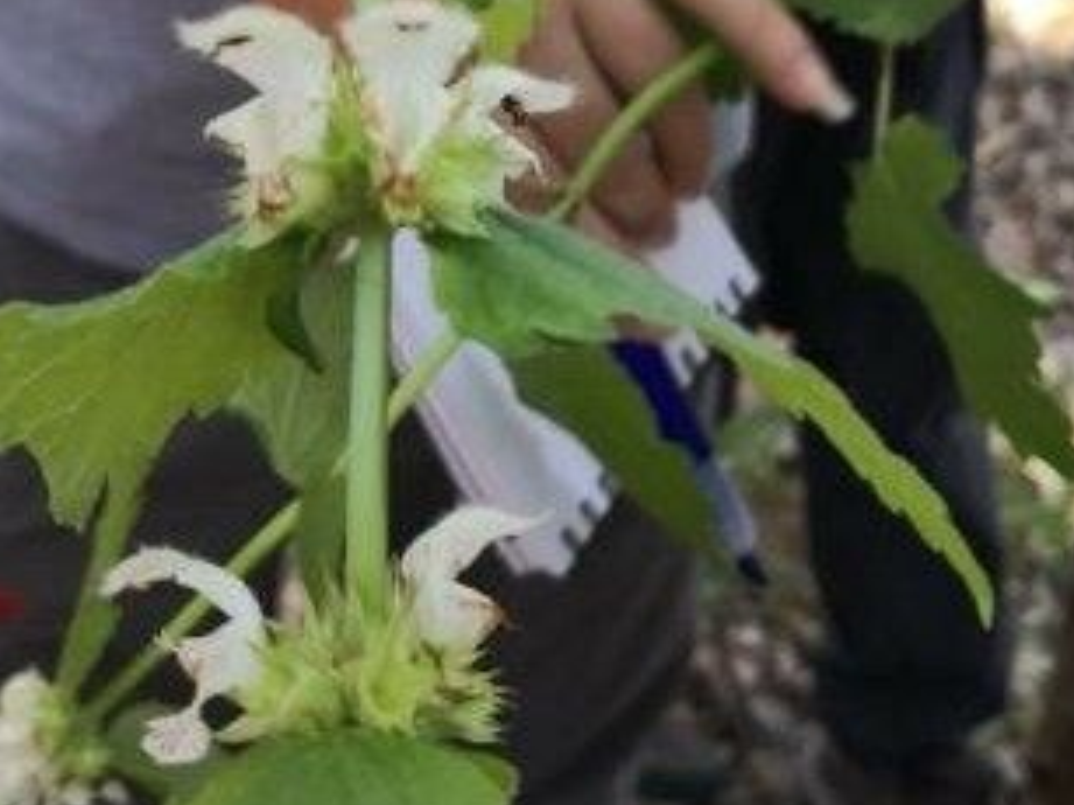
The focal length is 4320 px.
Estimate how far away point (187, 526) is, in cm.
164.7
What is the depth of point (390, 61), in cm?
77.3
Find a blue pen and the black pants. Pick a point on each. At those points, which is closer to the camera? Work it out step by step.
Blue pen: at (697, 453), depth ≈ 134.0 cm
Black pants: at (911, 404), depth ≈ 203.6 cm
Comparison: 134.0 < 203.6
Closer: blue pen
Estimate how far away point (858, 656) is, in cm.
227.8
